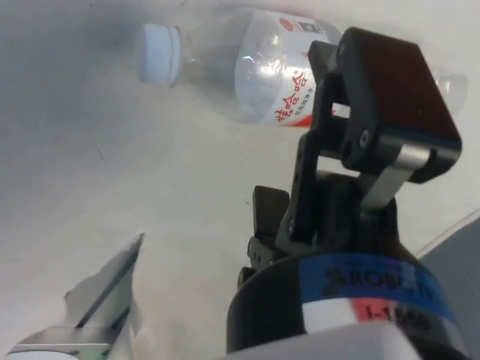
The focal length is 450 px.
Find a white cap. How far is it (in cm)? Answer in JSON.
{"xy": [159, 43], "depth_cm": 24.4}
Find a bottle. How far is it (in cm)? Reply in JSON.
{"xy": [244, 59], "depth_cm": 25.3}
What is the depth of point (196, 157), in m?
0.37
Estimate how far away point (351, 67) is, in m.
0.15
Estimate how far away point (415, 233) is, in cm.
60.1
